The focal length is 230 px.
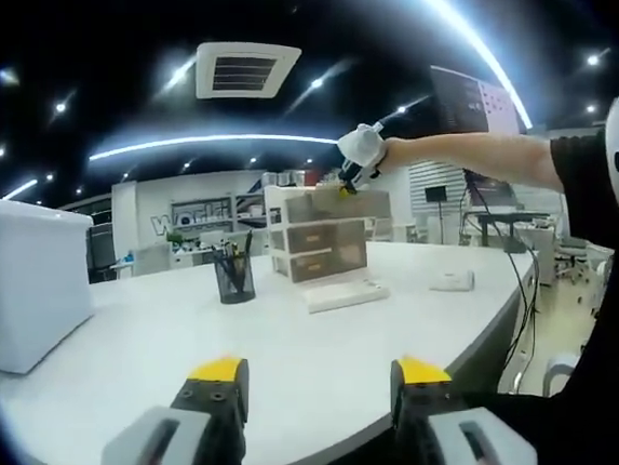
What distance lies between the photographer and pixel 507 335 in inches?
10.02

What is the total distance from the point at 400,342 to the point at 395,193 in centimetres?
590.3

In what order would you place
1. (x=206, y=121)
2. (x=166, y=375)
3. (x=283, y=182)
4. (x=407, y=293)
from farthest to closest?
1. (x=283, y=182)
2. (x=206, y=121)
3. (x=407, y=293)
4. (x=166, y=375)

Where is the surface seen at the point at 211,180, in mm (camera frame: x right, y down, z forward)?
(-2413, -1318, 5138)

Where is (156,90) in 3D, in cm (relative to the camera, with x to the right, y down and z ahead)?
(-187.5, -177.9, 189.2)

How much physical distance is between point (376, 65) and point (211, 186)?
443.7 cm

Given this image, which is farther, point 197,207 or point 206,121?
point 197,207

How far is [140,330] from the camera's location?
0.29m

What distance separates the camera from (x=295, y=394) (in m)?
0.16

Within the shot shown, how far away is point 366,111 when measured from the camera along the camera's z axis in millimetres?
3429

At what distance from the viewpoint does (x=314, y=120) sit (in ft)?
12.04

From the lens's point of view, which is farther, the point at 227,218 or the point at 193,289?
the point at 227,218

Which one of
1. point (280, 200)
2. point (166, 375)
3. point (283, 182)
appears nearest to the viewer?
point (166, 375)

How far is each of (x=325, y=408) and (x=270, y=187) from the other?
0.55 meters

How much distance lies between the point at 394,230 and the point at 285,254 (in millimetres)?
4126

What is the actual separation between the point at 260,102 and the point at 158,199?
11.319 ft

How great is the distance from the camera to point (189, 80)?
6.483 ft

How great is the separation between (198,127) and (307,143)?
94.14 inches

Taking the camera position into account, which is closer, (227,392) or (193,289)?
(227,392)

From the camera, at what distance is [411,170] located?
17.247 feet

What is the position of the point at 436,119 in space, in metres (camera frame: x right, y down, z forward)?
(2.431, -2.271, 3.541)

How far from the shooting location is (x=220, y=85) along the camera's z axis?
1.91 meters

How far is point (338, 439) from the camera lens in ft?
0.34
